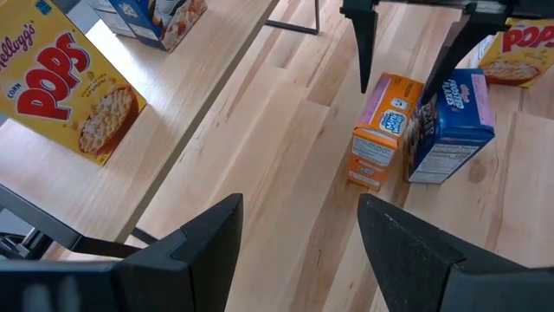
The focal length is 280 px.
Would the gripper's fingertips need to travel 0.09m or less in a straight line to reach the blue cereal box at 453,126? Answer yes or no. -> no
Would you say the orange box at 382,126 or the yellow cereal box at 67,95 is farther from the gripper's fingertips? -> the yellow cereal box
